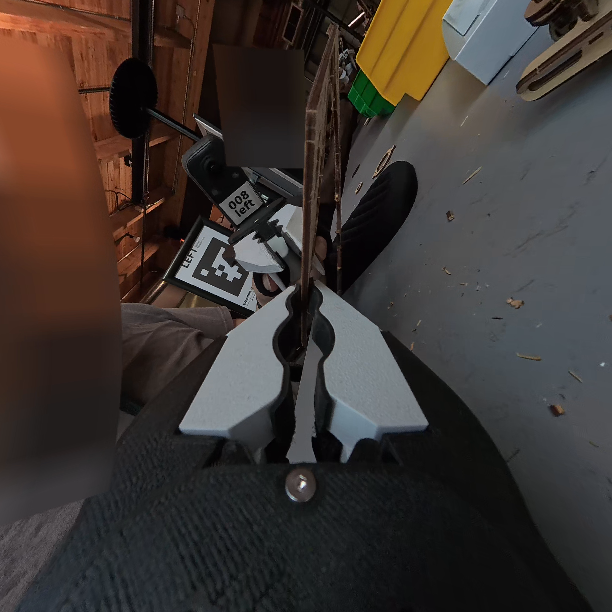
Query: Give the depth of the spot at pixel [104, 89] relative to the camera. (in mm) Answer in a sentence.
Result: Along the camera's viewing axis, the spot at pixel [104, 89] is 3061 mm out.
Query: How far does the camera sit from the spot at pixel [149, 2], in mm? Answer in a sentence.
Result: The estimated depth of the spot at pixel [149, 2] from the camera is 2644 mm.
Query: Where along the depth axis is the spot at pixel [105, 106], counting from the camera, in mm? Answer in a sentence.
Result: In camera coordinates, the spot at pixel [105, 106] has a depth of 3244 mm.
Query: What is the distance between the camera and the spot at pixel [473, 190], in mm? Answer in a sentence.
Result: In this image, the depth of the spot at pixel [473, 190] is roughly 158 mm.
Query: Which of the spot at pixel [322, 268] and the spot at pixel [202, 249] is at the front, depth-wise? Answer in a sentence.
Result: Of the two, the spot at pixel [322, 268] and the spot at pixel [202, 249], the one nearest the camera is the spot at pixel [322, 268].
